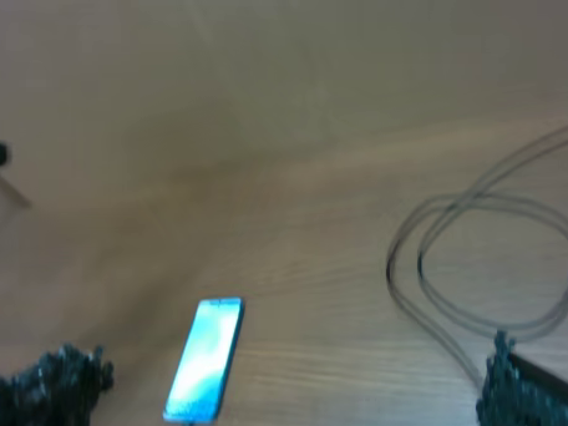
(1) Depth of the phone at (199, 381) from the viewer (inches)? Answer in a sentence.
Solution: Relative to the camera, the phone at (199, 381) sits at a depth of 20.0 inches.
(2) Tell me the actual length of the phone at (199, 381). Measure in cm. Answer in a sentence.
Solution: Lengthwise, the phone at (199, 381) comes in at around 16.6 centimeters.
